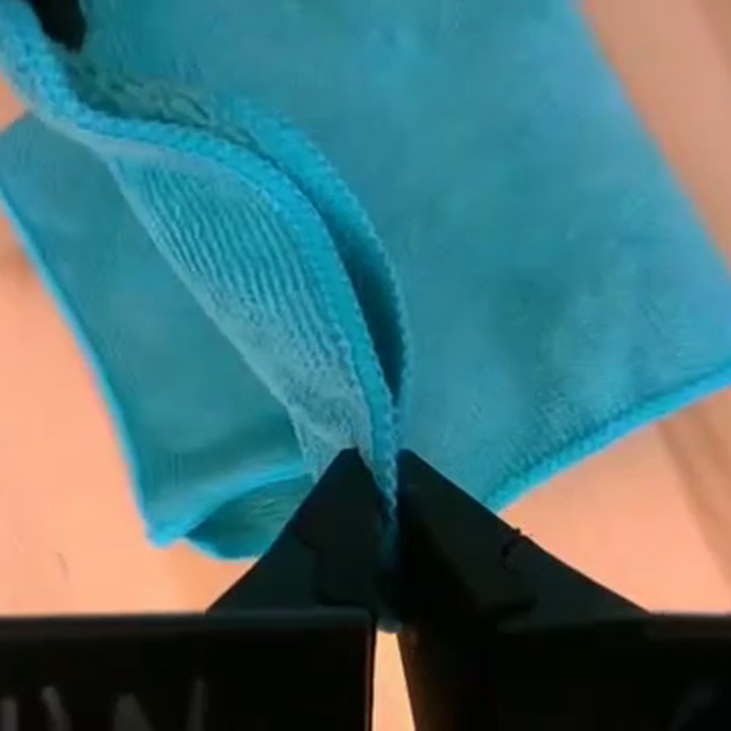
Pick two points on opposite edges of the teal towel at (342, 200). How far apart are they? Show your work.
Actual span ≈ 15.7 cm
Opposite edges: (73, 323), (613, 78)
Apparent span = sqrt((613 - 73)^2 + (323 - 78)^2) = 593 px
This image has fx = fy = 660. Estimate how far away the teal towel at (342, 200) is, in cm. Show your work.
Distance from the camera = focal length * actual span / apparent span = 660 * 15.7 / 593 = 17.5 cm
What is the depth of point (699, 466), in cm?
16.1
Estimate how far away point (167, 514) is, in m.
0.184
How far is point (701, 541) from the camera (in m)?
0.162
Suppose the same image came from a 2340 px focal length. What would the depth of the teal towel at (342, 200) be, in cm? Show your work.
Distance from the camera = focal length * actual span / apparent span = 2340 * 15.7 / 593 = 62.0 cm
